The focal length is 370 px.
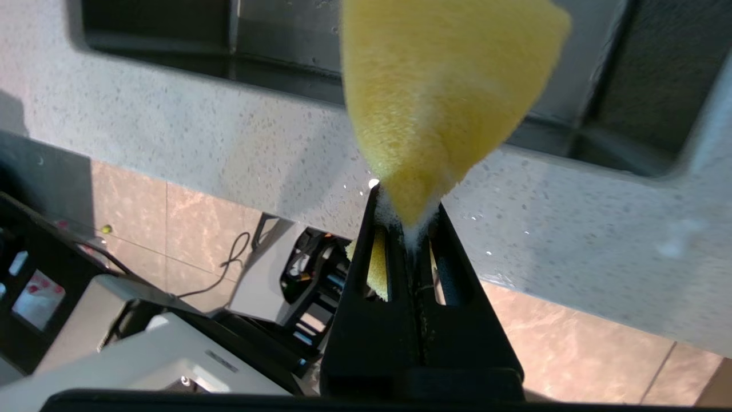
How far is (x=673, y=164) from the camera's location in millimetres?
237

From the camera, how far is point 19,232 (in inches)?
17.85

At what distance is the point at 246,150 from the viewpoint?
31.4 centimetres

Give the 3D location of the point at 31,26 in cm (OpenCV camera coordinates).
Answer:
(-31.2, -16.8, 33.8)

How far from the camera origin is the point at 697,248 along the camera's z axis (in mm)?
237

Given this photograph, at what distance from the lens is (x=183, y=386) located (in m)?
0.39

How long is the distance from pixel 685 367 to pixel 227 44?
147.1 centimetres

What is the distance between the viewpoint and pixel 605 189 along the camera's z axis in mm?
245

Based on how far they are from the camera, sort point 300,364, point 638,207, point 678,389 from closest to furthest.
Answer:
point 638,207 < point 300,364 < point 678,389

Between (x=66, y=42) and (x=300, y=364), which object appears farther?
(x=300, y=364)

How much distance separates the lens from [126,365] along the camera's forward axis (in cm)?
32.1

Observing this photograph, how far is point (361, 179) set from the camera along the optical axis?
0.29 metres

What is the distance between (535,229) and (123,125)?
0.37m

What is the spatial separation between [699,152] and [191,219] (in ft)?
5.02

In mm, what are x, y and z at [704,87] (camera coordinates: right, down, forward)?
(215, -77, 233)

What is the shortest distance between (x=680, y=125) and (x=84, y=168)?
1957mm

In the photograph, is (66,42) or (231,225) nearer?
(66,42)

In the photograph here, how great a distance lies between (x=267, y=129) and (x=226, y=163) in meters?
0.05

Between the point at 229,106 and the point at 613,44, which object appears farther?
the point at 613,44

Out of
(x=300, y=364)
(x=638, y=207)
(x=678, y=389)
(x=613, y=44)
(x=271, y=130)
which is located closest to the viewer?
(x=638, y=207)

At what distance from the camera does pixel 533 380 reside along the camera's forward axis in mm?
1233

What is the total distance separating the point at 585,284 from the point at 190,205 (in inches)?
57.23

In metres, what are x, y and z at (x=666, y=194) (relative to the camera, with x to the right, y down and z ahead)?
(0.192, -0.008, 0.235)
